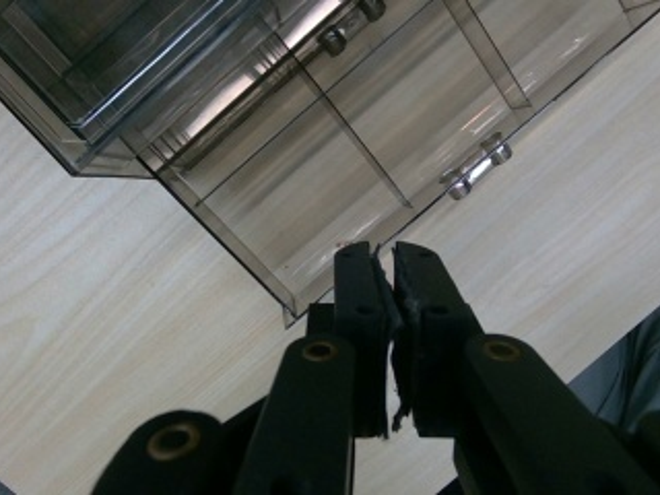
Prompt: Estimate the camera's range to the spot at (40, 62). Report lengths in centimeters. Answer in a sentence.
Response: I'd estimate 15.1 cm.

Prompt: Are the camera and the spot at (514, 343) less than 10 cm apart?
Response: Yes

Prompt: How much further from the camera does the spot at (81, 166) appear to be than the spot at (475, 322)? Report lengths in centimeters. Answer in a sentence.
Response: The spot at (81, 166) is 5.7 cm farther back.

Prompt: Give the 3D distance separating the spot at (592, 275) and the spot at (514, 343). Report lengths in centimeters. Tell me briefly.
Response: Just about 22.2 cm.

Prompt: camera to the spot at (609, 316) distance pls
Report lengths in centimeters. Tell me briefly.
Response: Maybe 26.1 cm.

